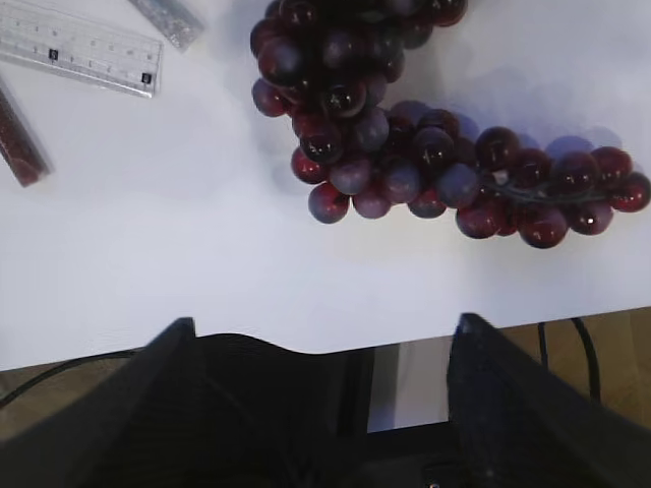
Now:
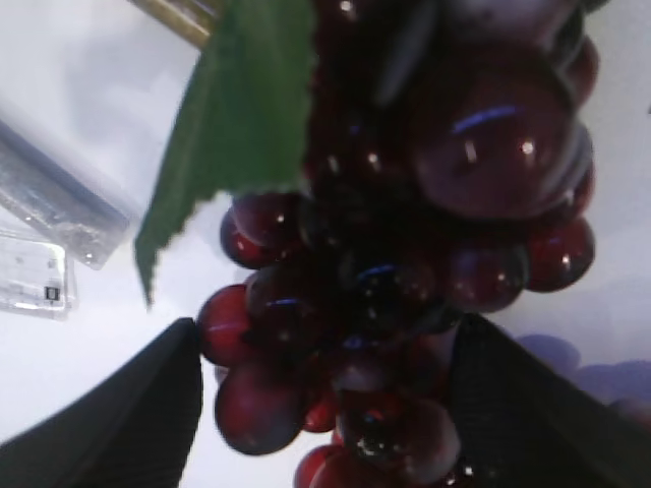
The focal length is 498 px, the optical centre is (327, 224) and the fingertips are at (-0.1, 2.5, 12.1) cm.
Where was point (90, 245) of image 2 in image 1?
[180, 34]
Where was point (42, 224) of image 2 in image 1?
[156, 18]
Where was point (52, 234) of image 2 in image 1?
[160, 25]
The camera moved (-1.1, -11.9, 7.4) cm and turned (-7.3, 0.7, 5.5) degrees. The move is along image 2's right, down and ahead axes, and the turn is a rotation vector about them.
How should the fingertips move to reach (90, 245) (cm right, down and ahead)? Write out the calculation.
In image 1: (180, 34)
Lens distortion: small
With the camera's turn undone = (180, 34) rotated by (7.3, -0.7, -5.5) degrees = (143, -27)
Disparity in y = -27 - 245 = -272 px
Pixels from centre = -27 - 224 = -251 px
Depth = (focal length * move down - pixels from centre * move ahead) / disparity = (498 * (-11.9) - (-251) * 7.4) / (-272) = (-5926.2 - (-1857.4)) / (-272) = -4068.8 / (-272) = 15.0 cm
Right of the camera = (x - centre x) * depth / focal length = (90 - 327) * 15.0 / 498 = -7.1 cm
Down from the camera = (y - centre y) * depth / focal length = (245 - 224) * 15.0 / 498 = 0.6 cm
From the fingertips = (right, down, depth) - fingertips = (-7.1, 0.6, 15.0) - (-0.1, 2.5, 12.1) = (-7.0, -1.9, 2.9) cm
Would the fingertips close on that exact spot? no
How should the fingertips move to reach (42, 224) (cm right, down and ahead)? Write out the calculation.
In image 1: (156, 18)
Lens distortion: small
With the camera's turn undone = (156, 18) rotated by (7.3, -0.7, -5.5) degrees = (115, -43)
Disparity in y = -43 - 224 = -267 px
Pixels from centre = -43 - 224 = -267 px
Depth = (focal length * move down - pixels from centre * move ahead) / disparity = (498 * (-11.9) - (-267) * 7.4) / (-267) = (-5926.2 - (-1975.8)) / (-267) = -3950.4 / (-267) = 14.8 cm
Right of the camera = (x - centre x) * depth / focal length = (42 - 327) * 14.8 / 498 = -8.5 cm
Down from the camera = (y - centre y) * depth / focal length = (224 - 224) * 14.8 / 498 = 0.0 cm
From the fingertips = (right, down, depth) - fingertips = (-8.5, 0.0, 14.8) - (-0.1, 2.5, 12.1) = (-8.4, -2.5, 2.7) cm
Would the fingertips close on that exact spot? no
